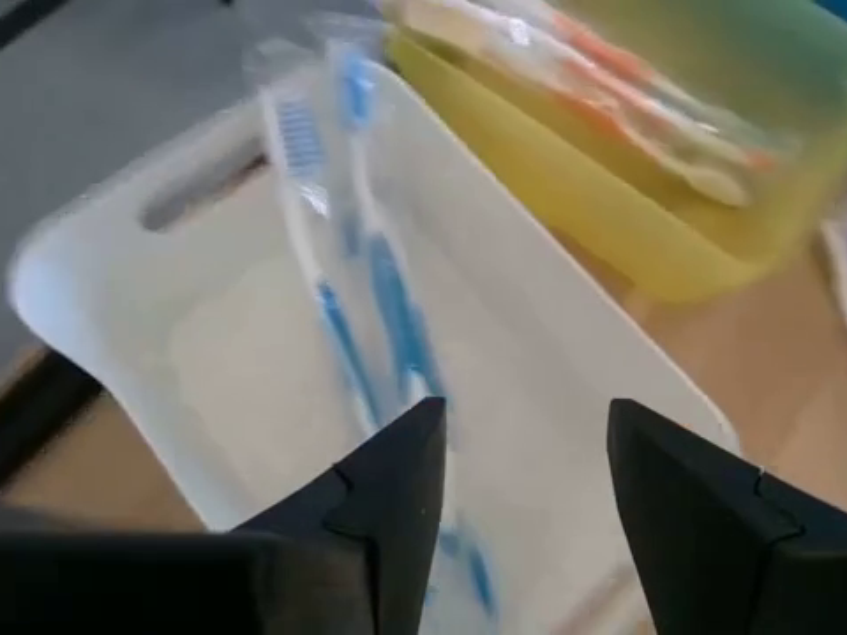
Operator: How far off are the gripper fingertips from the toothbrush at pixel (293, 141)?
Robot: About 5.2 in straight-line.
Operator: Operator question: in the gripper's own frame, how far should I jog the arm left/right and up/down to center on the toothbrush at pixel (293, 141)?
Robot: It's 2.8 in to the left and 1.9 in up in the gripper's frame.
